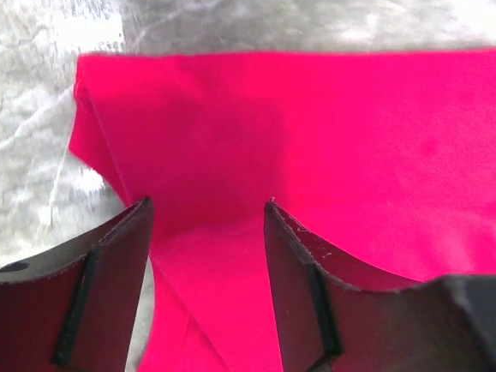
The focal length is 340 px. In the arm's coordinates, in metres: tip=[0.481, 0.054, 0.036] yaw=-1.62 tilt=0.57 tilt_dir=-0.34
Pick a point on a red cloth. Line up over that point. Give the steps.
Red cloth: at (205, 285)
Spot straight below the gripper: (203, 196)
Offset right in the image ≈ 0.001 m
Offset up in the image ≈ -0.054 m
Image right, in the arm's axes = (cos(yaw), sin(yaw)) = (cos(-1.62), sin(-1.62)) = (-0.049, -0.999)
Image up, in the arm's axes = (-sin(yaw), cos(yaw)) = (0.999, -0.049)
Move = offset right × image right + offset up × image up = 0.001 × (-0.049, -0.999) + (-0.054) × (0.999, -0.049) = (-0.054, 0.002) m
New position = tip + move = (0.481, 0.054) + (-0.054, 0.002) = (0.427, 0.056) m
Length of the move = √((-0.054)² + 0.002²) = 0.054 m
Lined up to begin with (within 0.02 m)? 0.054 ≥ 0.02, so no
